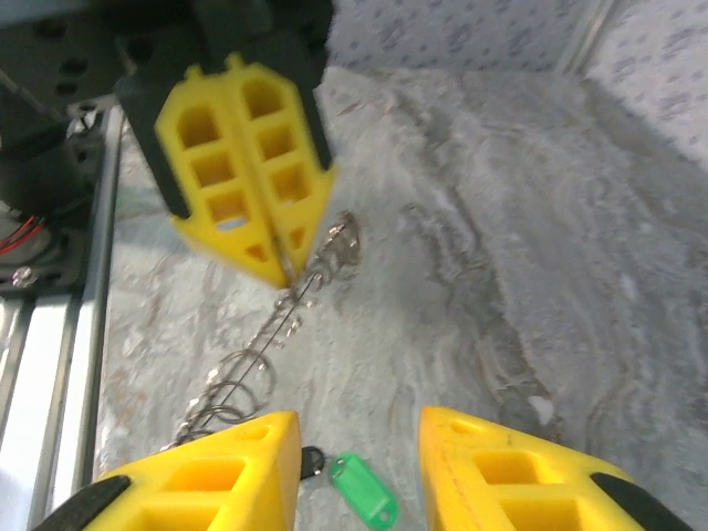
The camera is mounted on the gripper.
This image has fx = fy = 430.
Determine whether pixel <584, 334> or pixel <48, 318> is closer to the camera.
Pixel <48, 318>.
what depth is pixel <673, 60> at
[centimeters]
Roughly 62.2 cm.
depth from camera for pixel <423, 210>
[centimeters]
Roughly 43.6 cm.
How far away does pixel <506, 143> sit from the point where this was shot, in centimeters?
Roughly 54.9 cm.
